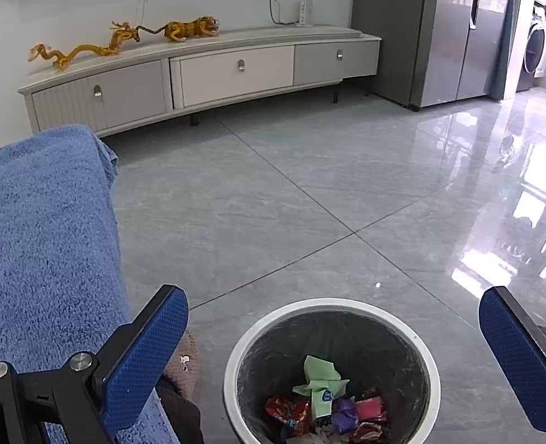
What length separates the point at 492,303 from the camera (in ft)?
0.29

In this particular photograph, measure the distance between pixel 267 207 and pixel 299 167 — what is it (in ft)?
0.86

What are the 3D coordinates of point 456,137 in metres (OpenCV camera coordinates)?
(0.891, -0.406, 1.468)

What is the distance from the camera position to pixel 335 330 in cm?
46.2

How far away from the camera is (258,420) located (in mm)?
411

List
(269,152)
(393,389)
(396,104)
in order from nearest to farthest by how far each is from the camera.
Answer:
(393,389) < (269,152) < (396,104)

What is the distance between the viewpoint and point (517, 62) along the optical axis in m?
1.90

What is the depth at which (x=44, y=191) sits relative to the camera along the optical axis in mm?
299

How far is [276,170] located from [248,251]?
1.399ft

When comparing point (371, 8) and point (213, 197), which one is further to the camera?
point (371, 8)

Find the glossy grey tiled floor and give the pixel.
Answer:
(326, 211)

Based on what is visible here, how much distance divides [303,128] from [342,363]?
1220 mm

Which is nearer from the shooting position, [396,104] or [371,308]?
[371,308]

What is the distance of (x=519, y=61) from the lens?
1.90 metres

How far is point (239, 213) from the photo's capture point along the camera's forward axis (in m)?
1.04

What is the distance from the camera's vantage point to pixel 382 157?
4.272 ft

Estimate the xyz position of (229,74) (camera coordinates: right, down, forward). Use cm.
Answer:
(-20.9, -63.9, 140.2)

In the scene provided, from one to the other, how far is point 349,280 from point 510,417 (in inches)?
19.79

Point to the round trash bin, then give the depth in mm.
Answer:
(237, 388), 368 mm
